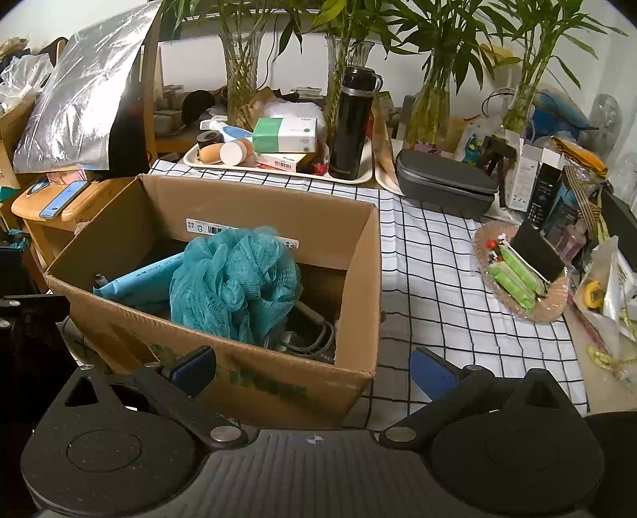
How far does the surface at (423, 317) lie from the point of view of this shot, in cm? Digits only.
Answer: 38.5
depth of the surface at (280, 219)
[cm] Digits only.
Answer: 28.7
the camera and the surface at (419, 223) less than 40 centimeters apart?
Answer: No
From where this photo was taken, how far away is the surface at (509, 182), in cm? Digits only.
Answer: 57.0
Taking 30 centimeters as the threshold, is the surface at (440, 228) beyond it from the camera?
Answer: Yes
